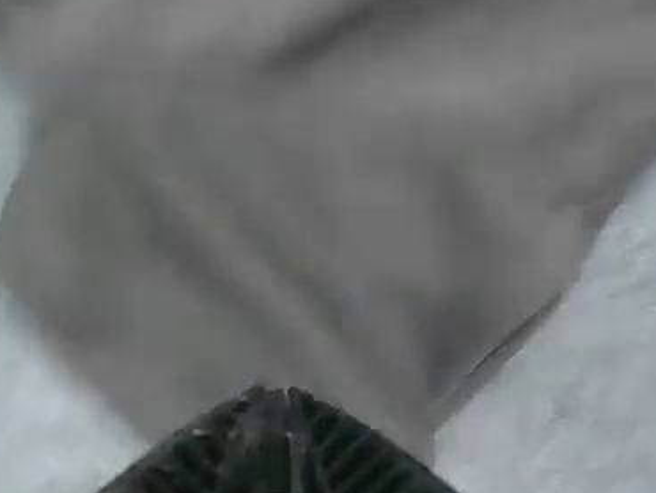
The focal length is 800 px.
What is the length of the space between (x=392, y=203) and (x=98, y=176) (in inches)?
2.75

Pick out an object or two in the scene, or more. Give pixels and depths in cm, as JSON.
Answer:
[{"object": "olive shirt", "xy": [305, 121], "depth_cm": 19.2}]

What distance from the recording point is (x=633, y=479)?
22.5cm

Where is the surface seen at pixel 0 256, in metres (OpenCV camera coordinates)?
(-0.076, 0.002, 0.188)

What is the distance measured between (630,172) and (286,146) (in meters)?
0.088

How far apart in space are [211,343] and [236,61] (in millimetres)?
68

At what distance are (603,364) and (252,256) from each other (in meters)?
0.099

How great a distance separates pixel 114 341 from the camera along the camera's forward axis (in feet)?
0.641

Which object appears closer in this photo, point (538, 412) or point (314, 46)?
point (314, 46)

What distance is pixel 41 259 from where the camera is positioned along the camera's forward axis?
0.189m

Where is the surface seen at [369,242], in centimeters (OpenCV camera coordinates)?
(1.0, -0.1, 20.0)

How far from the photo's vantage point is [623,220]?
0.685 ft

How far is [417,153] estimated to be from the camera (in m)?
0.197

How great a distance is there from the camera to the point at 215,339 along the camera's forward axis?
19.9 centimetres

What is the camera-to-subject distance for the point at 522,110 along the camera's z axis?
200 mm

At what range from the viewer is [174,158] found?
189mm

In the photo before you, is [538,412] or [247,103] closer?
[247,103]
